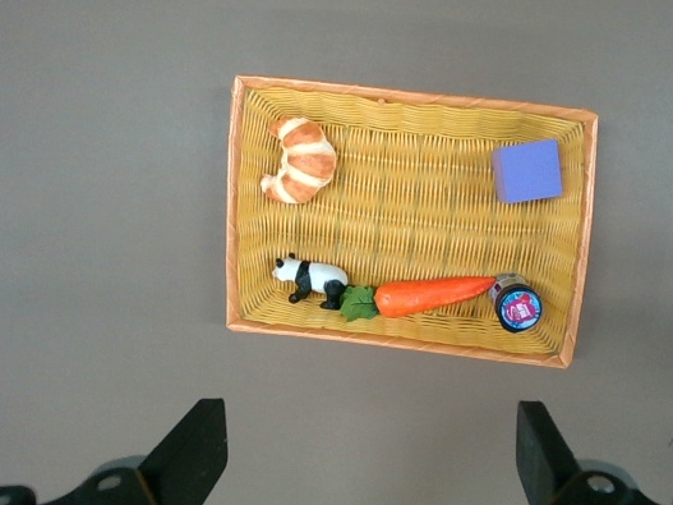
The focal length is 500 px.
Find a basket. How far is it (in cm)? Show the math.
Location: (411, 209)
Endpoints: (227, 200), (587, 239)
Span in pixels = sqrt((587 - 227)^2 + (239 - 200)^2) = 362 px
Physical span ≈ 39.9 cm
Depth = focal length * physical span / span in pixels = 500 * 39.9 / 362 = 55.1 cm
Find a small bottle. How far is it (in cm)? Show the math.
Location: (519, 308)
Endpoints: (496, 309), (535, 293)
Span in pixels = sqrt((535 - 496)^2 + (309 - 293)^2) = 42 px
Physical span ≈ 4.4 cm
Depth = focal length * physical span / span in pixels = 500 * 4.4 / 42 = 52.4 cm
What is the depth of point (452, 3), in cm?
57.6
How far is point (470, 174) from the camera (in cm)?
59.5
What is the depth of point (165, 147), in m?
0.61
